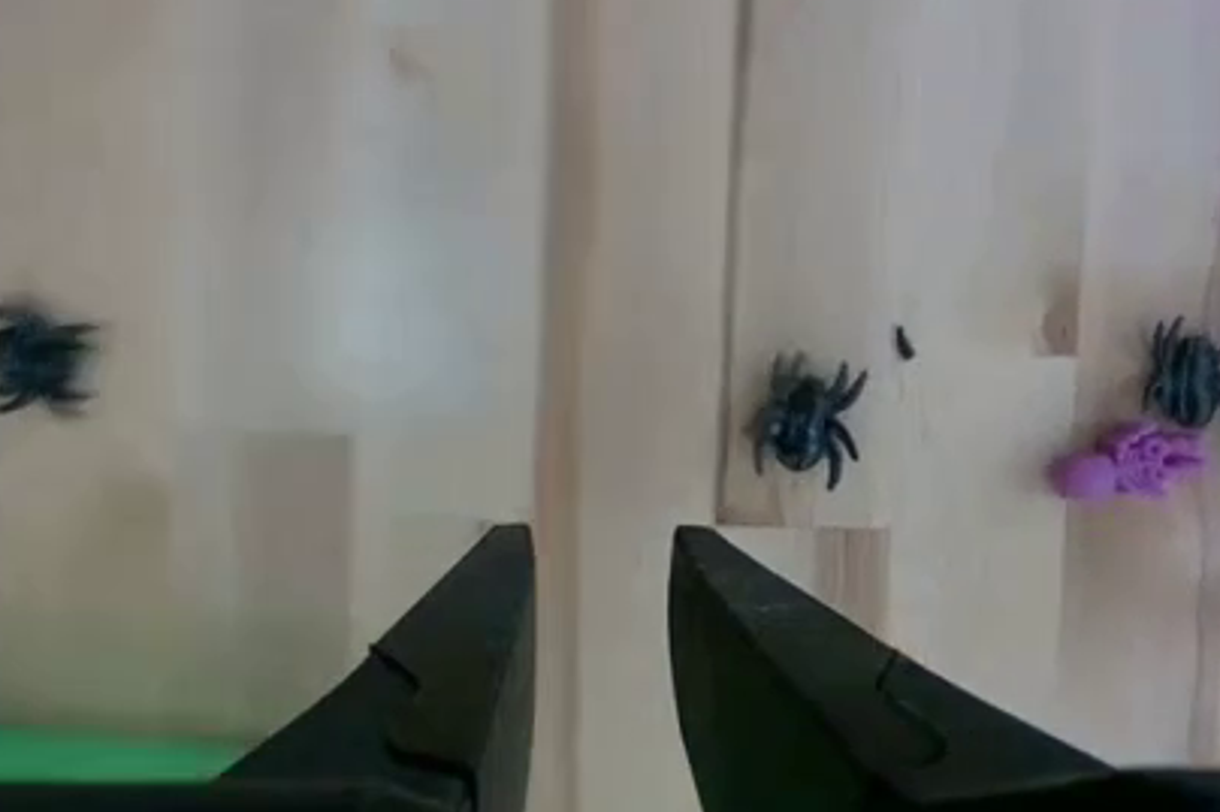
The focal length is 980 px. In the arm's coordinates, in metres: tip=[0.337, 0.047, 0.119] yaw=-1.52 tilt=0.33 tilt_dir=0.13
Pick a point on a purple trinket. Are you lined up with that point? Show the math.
Purple trinket: pixel (1124, 460)
Spot straight below the gripper: (581, 479)
Gap right in the picture ≈ 0.127 m
Gap up in the picture ≈ 0.006 m
Picture right, in the arm's axes = (cos(yaw), sin(yaw)) = (cos(-1.52), sin(-1.52)) = (0.051, -0.999)
Picture up, in the arm's axes = (-sin(yaw), cos(yaw)) = (0.999, 0.051)
Move = gap right × picture right + gap up × picture up = 0.127 × (0.051, -0.999) + 0.006 × (0.999, 0.051) = (0.012, -0.127) m
Goal = tip + move = (0.337, 0.047) + (0.012, -0.127) = (0.349, -0.080) m
Distance to move = √(0.012² + (-0.127)²) = 0.128 m
Lined up (within 0.02 m)? 0.128 ≥ 0.02, so no
